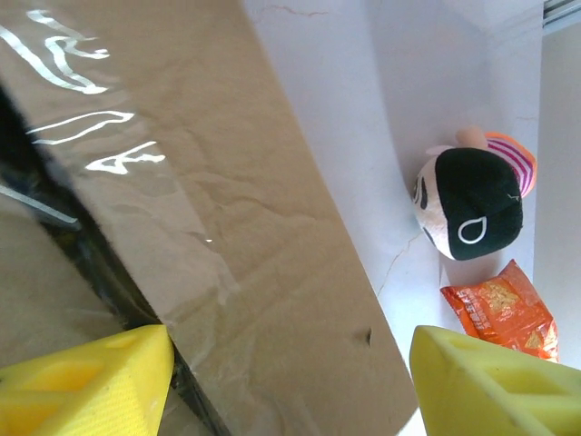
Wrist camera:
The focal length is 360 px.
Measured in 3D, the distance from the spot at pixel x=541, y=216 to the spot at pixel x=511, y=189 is 13.7 in.
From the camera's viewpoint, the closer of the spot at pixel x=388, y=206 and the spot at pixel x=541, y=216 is the spot at pixel x=388, y=206.
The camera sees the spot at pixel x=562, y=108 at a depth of 22.9 in.
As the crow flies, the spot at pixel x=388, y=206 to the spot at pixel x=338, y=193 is 2.6 in.
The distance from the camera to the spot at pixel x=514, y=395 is 2.4 in.
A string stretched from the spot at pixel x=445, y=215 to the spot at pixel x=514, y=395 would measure 11.1 in.
